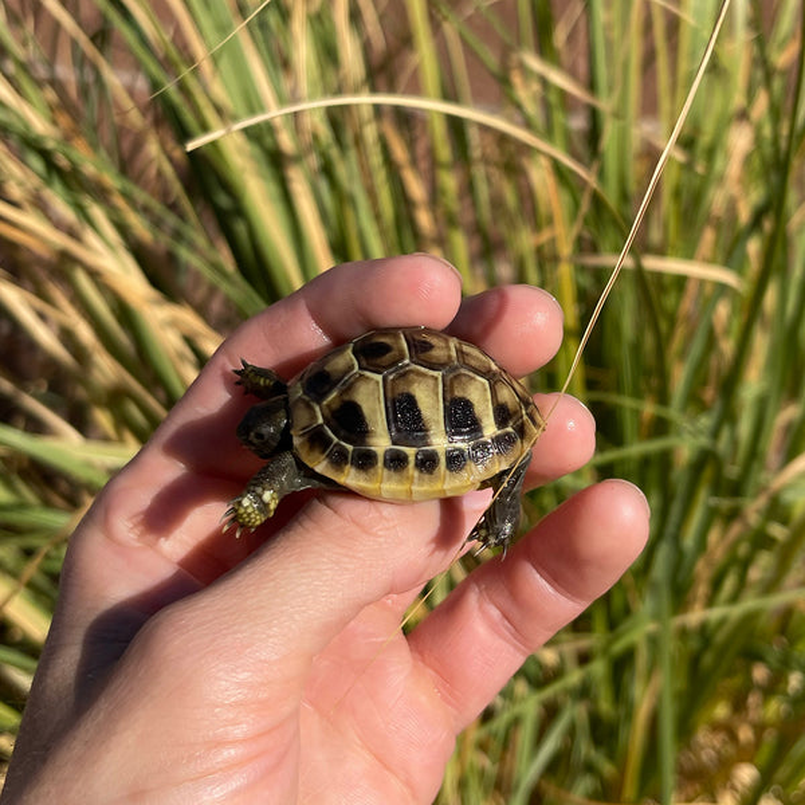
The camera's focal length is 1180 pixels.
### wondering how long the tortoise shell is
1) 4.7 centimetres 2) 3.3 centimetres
1

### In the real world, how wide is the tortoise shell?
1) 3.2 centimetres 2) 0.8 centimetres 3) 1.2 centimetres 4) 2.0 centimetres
1

